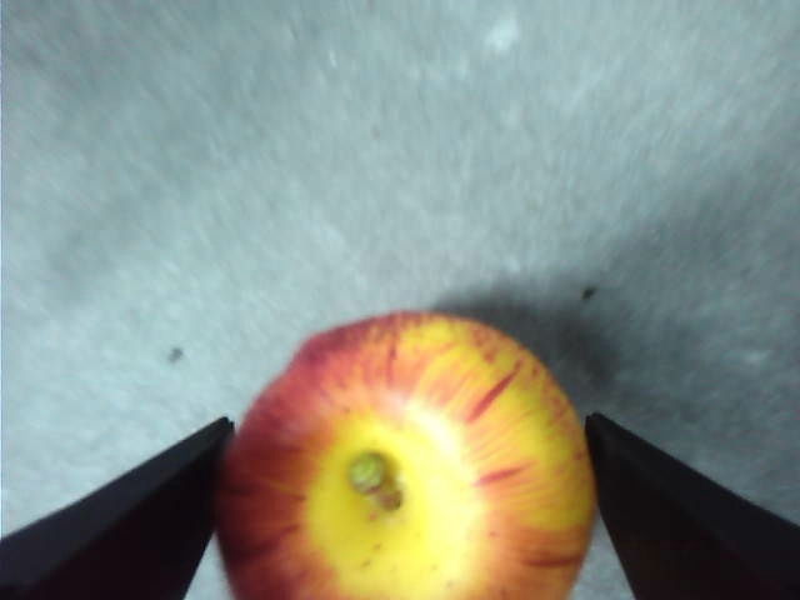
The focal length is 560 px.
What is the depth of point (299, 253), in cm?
16.4
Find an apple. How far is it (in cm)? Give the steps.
Position in the image: (409, 463)
Opposite edges: (225, 456), (588, 456)
Span in the image = 588 - 225 = 363 px
Actual span ~ 6.3 cm
Depth = focal length * actual span / span in the image = 560 * 6.3 / 363 = 9.7 cm
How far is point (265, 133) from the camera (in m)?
0.171
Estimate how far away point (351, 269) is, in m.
0.160
